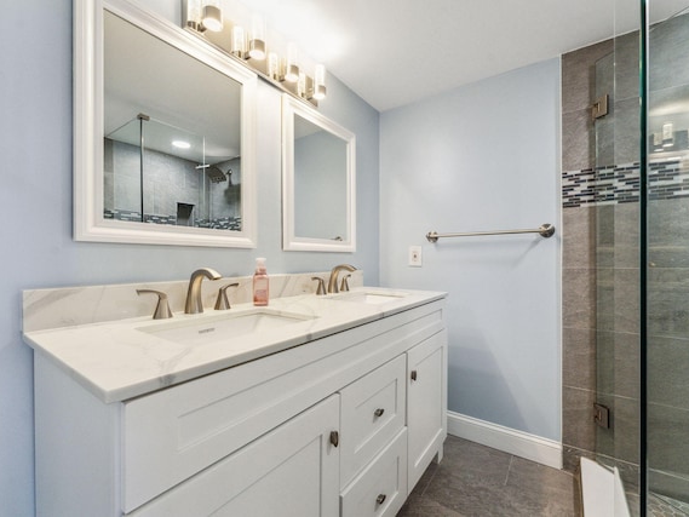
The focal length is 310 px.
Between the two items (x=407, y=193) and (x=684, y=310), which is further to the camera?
(x=407, y=193)

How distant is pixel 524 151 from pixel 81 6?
1842 mm

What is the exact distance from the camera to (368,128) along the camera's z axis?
2042 millimetres

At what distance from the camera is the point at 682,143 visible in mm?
1182

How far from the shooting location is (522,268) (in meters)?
1.64

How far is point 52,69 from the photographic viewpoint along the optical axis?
2.55 feet

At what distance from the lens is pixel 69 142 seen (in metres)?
0.80

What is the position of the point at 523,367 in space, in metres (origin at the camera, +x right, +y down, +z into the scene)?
(0.95, 0.58, 1.65)

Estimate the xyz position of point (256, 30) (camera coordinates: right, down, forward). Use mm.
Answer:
(-342, -879, 1198)

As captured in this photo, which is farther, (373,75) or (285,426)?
(373,75)

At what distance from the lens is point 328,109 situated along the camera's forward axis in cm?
170

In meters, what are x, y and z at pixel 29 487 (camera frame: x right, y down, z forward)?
(-0.74, 0.54, 0.72)

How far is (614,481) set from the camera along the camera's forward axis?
134cm

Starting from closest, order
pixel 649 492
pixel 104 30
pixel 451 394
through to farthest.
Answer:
pixel 104 30
pixel 649 492
pixel 451 394

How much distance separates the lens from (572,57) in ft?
4.99

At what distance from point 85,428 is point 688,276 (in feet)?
6.16

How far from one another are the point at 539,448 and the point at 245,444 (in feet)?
5.47

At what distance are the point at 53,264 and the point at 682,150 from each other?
2097 millimetres

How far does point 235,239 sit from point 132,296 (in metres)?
0.40

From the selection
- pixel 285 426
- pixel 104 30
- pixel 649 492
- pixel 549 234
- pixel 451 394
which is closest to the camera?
pixel 285 426

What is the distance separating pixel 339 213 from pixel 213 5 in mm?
1031

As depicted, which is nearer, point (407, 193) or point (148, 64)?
point (148, 64)

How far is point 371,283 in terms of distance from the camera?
206 cm
